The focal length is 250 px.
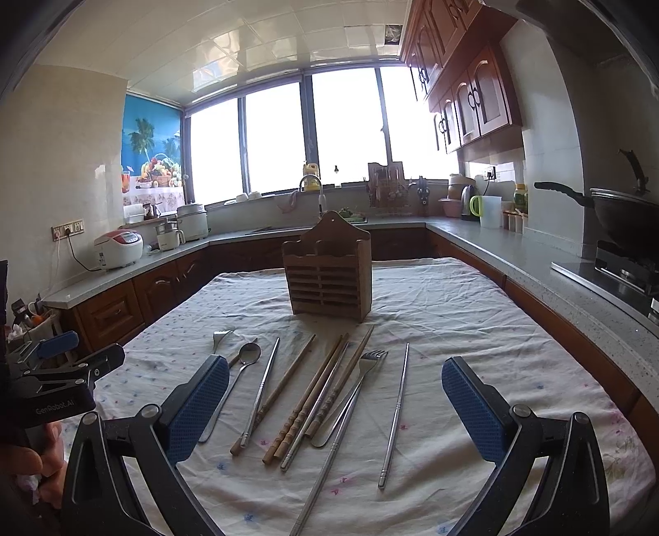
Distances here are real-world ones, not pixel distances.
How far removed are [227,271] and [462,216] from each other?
1.611 metres

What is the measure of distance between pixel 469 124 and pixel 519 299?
1.142m

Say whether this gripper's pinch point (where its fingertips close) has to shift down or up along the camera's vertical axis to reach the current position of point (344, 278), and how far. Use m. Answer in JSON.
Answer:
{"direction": "up", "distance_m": 0.045}

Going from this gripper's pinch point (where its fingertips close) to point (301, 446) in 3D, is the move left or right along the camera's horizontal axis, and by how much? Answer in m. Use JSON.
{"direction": "left", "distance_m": 0.032}

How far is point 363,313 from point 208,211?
7.289 feet

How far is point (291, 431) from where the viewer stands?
0.211m

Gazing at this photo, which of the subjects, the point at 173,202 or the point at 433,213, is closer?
the point at 433,213

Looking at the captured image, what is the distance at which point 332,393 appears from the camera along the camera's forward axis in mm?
263

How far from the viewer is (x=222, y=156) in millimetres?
2112

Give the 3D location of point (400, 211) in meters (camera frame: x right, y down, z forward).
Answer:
(0.481, -0.521, 1.754)

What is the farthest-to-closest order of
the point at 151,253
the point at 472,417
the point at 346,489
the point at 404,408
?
the point at 151,253 > the point at 404,408 > the point at 346,489 > the point at 472,417

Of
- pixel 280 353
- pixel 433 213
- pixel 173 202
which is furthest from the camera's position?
pixel 173 202

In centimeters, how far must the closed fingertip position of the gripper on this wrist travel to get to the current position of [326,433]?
13.8

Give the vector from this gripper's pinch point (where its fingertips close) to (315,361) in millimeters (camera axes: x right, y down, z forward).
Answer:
(-27, 70, 205)

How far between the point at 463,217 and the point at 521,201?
450 millimetres

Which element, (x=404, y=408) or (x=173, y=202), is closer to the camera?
(x=404, y=408)

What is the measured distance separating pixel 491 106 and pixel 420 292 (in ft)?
3.239

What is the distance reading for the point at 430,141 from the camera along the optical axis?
1.777m

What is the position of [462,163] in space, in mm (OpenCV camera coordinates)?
(1112, -1038, 1838)

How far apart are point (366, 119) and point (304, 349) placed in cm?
217.5

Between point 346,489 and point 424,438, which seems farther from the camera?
point 424,438

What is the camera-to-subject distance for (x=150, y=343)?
1.279 ft

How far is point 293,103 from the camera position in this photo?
1.900 meters

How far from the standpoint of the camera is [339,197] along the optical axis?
1.913m

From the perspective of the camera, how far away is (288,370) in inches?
12.13

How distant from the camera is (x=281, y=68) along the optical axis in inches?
66.83

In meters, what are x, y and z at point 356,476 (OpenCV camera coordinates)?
(0.018, 0.157, 0.163)
